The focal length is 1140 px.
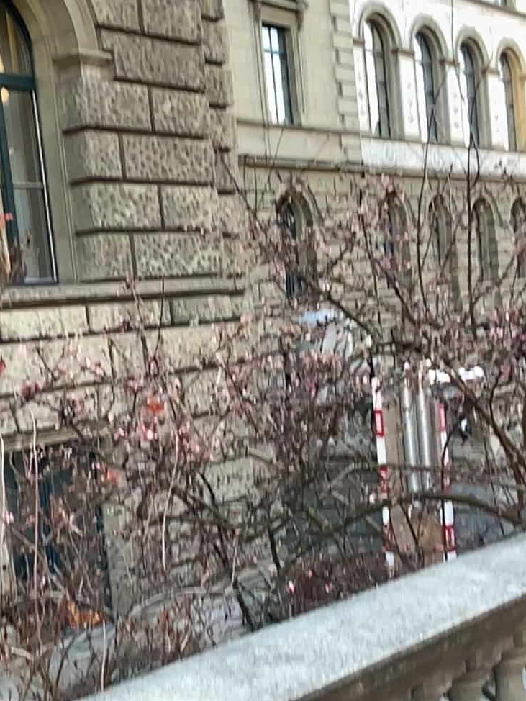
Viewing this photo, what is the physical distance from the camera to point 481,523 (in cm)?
450

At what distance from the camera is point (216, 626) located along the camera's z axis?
109 inches

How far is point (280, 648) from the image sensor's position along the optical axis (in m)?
2.28

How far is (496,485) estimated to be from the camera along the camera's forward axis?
447 cm

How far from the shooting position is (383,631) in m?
2.39

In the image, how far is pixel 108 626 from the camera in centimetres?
245

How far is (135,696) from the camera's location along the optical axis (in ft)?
6.56
